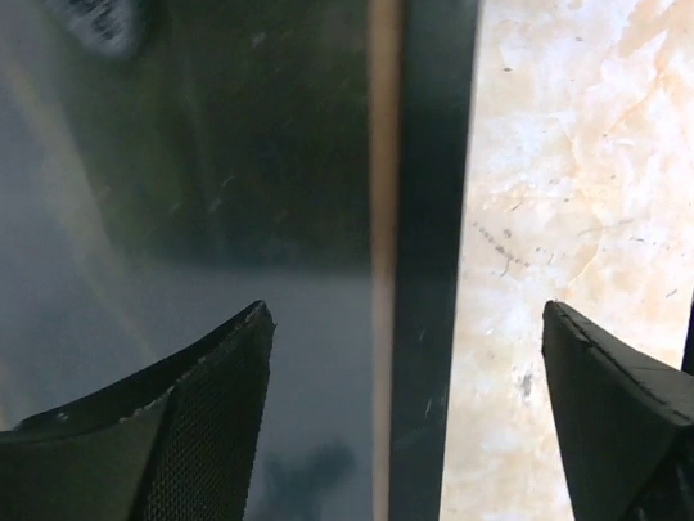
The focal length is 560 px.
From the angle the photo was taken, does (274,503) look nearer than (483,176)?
No

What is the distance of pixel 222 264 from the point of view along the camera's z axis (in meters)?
0.243

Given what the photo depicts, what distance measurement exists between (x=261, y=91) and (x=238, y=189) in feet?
0.133

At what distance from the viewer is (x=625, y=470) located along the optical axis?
9.1 cm

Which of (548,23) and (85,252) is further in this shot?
(85,252)

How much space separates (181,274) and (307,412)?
8.4 centimetres

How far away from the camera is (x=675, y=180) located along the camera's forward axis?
0.232m

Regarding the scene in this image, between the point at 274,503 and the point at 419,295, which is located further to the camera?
the point at 274,503

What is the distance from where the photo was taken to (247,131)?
0.228 metres

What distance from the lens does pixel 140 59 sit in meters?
0.222

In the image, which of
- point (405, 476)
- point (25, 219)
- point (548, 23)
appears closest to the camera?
point (548, 23)

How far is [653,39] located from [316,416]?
0.727 ft

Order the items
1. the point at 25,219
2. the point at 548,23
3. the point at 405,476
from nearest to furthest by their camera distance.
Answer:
the point at 548,23, the point at 25,219, the point at 405,476

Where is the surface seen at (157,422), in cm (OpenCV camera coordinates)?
(-2.6, 2.3, 8.2)

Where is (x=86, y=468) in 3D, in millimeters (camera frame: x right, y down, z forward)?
(-29, 23, 65)

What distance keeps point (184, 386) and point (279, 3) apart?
0.172 m

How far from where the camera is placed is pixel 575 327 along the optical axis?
120mm

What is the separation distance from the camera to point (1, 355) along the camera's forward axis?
0.834ft

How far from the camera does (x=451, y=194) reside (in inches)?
9.24

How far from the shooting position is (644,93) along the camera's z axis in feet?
0.730

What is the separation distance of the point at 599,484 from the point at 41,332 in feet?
0.758

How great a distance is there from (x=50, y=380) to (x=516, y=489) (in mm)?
221

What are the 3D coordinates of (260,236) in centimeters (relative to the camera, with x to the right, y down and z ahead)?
(-3.6, -1.0, 24.0)
